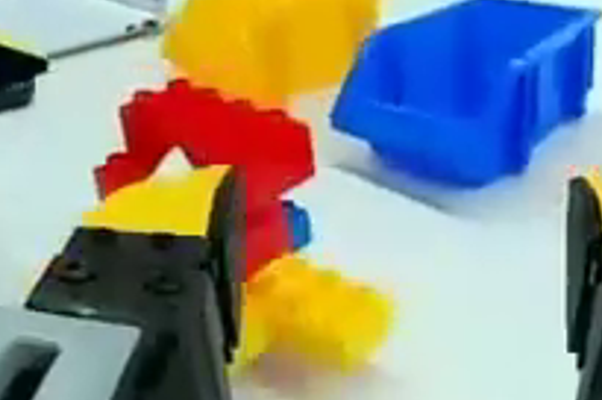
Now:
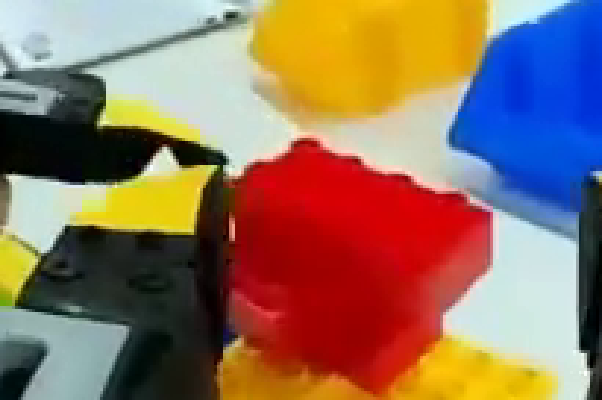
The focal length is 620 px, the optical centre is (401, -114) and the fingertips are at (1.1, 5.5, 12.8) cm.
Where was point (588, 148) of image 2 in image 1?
[458, 130]
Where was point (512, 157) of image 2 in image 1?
[389, 138]
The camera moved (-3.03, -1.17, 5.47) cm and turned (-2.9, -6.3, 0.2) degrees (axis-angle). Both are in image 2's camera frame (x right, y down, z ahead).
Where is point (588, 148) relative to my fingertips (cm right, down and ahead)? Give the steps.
In image 1: (458, 130)
Lens distortion: too large to triangulate
Depth ≈ 27.6 cm
Right of the camera ≈ 9.2 cm
Down from the camera ≈ 12.9 cm
From the fingertips = (right, down, depth) - fingertips = (9.2, 12.9, 27.6) - (1.1, 5.5, 12.8) = (8.1, 7.4, 14.8) cm
Between the fingers? no
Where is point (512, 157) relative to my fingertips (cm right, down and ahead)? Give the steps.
In image 1: (389, 138)
Lens distortion: too large to triangulate
Depth ≈ 30.4 cm
Right of the camera ≈ 5.9 cm
Down from the camera ≈ 14.4 cm
From the fingertips = (right, down, depth) - fingertips = (5.9, 14.4, 30.4) - (1.1, 5.5, 12.8) = (4.8, 8.9, 17.6) cm
Between the fingers? no
